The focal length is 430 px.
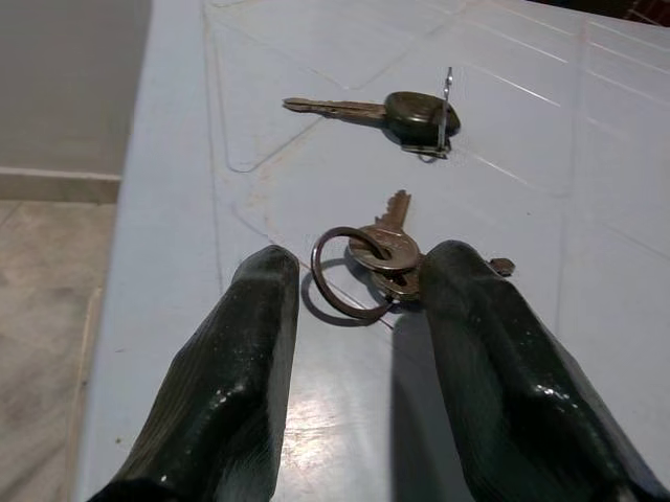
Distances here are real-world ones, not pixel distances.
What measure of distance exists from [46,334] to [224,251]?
3.017 ft

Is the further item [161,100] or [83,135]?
[83,135]

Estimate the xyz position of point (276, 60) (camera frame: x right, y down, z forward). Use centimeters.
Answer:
(-2.6, -8.7, 20.2)

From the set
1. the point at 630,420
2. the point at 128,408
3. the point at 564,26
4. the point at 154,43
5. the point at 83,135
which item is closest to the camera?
the point at 128,408

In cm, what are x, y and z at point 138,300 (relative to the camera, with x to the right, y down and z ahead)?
(-4.5, 1.3, 9.8)

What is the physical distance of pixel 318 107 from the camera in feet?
0.571

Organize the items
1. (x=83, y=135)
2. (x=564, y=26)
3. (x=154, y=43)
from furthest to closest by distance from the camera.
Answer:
(x=83, y=135) → (x=564, y=26) → (x=154, y=43)

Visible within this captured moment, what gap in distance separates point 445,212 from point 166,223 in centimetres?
8.8

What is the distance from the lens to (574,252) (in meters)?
0.144

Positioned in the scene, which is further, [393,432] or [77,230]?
[77,230]

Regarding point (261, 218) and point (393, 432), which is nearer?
point (393, 432)

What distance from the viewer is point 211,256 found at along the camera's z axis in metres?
0.111

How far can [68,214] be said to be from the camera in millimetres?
1039

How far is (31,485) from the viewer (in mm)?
672

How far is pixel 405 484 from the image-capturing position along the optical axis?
85 mm

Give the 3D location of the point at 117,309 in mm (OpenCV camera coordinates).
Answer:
(-48, 15, 95)

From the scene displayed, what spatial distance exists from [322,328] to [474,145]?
0.383 feet

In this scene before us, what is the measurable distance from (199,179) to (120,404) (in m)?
0.071

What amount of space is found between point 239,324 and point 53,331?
3.143 ft

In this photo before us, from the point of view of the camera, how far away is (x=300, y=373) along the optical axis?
3.79 inches

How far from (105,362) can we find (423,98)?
0.501 feet

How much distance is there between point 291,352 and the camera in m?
0.101

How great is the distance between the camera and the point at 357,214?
134mm
